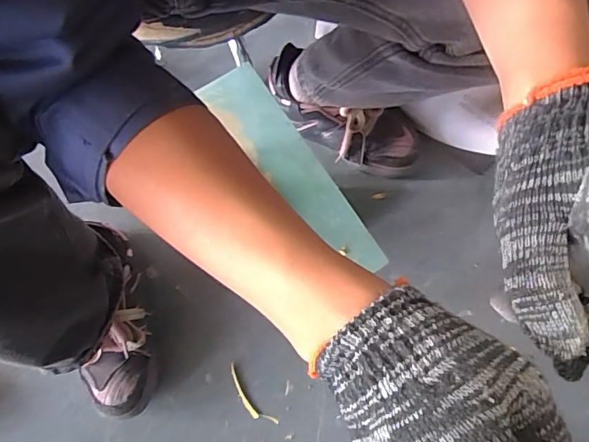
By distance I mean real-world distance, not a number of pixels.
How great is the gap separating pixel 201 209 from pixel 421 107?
0.534 m

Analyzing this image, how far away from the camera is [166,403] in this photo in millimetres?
629

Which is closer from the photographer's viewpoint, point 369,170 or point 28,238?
point 28,238

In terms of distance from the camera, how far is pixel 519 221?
0.212 metres

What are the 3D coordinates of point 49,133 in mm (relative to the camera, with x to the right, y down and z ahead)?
(-139, -48, 269)

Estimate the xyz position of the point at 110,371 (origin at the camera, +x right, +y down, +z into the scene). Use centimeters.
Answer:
(-23.7, 19.5, 58.1)

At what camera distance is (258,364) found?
649 mm

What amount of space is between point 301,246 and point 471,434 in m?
0.107

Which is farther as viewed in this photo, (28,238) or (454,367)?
(28,238)

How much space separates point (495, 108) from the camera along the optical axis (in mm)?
635

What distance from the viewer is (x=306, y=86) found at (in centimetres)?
63.0

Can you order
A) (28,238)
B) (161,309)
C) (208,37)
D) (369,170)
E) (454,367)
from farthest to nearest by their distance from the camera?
(369,170), (161,309), (208,37), (28,238), (454,367)

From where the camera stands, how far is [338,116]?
0.661 m

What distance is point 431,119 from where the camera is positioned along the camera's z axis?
708 millimetres

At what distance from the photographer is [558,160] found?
213mm

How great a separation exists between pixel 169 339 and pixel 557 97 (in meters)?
0.577

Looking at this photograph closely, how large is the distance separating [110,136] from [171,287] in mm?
459

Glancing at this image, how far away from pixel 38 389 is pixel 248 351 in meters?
0.301

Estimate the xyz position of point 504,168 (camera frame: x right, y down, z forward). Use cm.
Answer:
(10.2, -2.5, 23.5)

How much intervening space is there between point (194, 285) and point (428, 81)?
1.398ft

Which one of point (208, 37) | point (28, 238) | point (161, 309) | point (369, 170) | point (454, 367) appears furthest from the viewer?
point (369, 170)

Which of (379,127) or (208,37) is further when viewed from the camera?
(379,127)

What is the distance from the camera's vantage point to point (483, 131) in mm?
674
